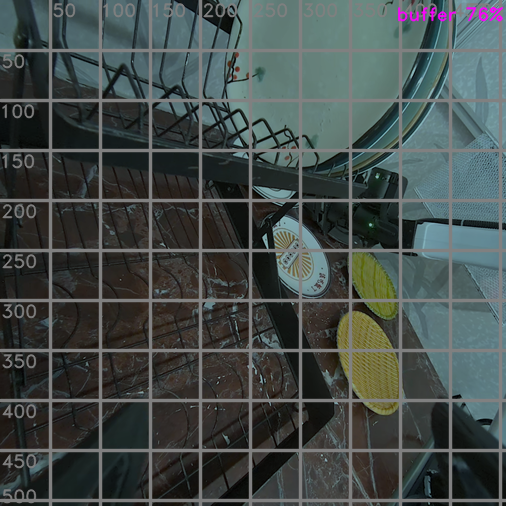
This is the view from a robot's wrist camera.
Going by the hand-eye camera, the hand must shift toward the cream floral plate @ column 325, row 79 up.
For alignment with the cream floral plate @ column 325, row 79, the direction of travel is right.
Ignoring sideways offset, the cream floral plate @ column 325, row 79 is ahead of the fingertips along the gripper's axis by 22.1 centimetres.
